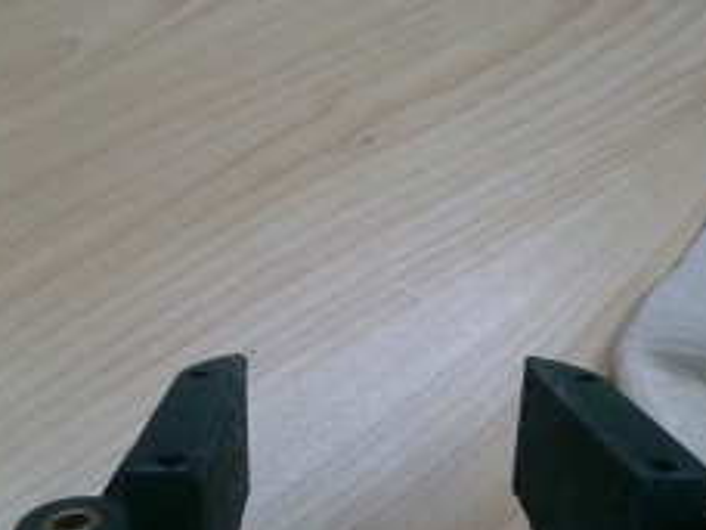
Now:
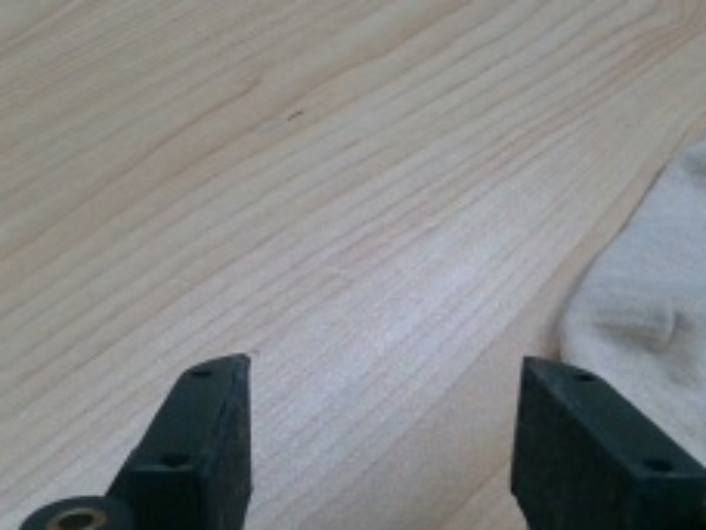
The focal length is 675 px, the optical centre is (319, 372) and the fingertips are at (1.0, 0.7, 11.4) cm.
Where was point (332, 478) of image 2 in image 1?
[396, 480]
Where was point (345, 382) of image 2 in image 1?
[409, 391]
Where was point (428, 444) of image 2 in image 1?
[487, 454]
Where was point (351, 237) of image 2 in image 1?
[417, 257]
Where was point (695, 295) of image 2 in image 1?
out of view
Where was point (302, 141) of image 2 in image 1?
[372, 165]
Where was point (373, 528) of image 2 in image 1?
[433, 528]
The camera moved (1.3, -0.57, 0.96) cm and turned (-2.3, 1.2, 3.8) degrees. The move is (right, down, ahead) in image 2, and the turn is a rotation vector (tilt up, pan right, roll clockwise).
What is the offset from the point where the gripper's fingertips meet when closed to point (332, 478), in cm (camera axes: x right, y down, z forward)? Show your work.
Same point in image 1: (396, 480)
Lens distortion: small
Without the rotation = (396, 480) rotated by (2.3, -1.2, -3.8) degrees = (387, 447)
Parallax in x = 387 - 332 = 55 px
Pixels from centre = 387 - 319 = 68 px
Depth = (focal length * move right - pixels from centre * move ahead) / parallax = (675 * 1.3 - 68 * 0.96) / 55 = (877.5 - 65.28) / 55 = 812.22 / 55 = 14.8 cm
Right of the camera = (x - centre x) * depth / focal length = (332 - 319) * 14.8 / 675 = 0.3 cm
Down from the camera = (y - centre y) * depth / focal length = (478 - 372) * 14.8 / 675 = 2.3 cm
Offset = (right, down, depth) - fingertips = (0.3, 2.3, 14.8) - (1.0, 0.7, 11.4) = (-0.7, 1.6, 3.4) cm
Between the fingers? no
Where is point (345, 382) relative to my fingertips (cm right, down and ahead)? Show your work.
Same point in image 1: (409, 391)
Lens distortion: small
Without the rotation = (409, 391) rotated by (2.3, -1.2, -3.8) degrees = (395, 358)
Parallax in x = 395 - 345 = 50 px
Pixels from centre = 395 - 319 = 76 px
Depth = (focal length * move right - pixels from centre * move ahead) / parallax = (675 * 1.3 - 76 * 0.96) / 50 = (877.5 - 72.96) / 50 = 804.54 / 50 = 16.1 cm
Right of the camera = (x - centre x) * depth / focal length = (345 - 319) * 16.1 / 675 = 0.6 cm
Down from the camera = (y - centre y) * depth / focal length = (382 - 372) * 16.1 / 675 = 0.2 cm
Offset = (right, down, depth) - fingertips = (0.6, 0.2, 16.1) - (1.0, 0.7, 11.4) = (-0.4, -0.5, 4.7) cm
Between the fingers? no
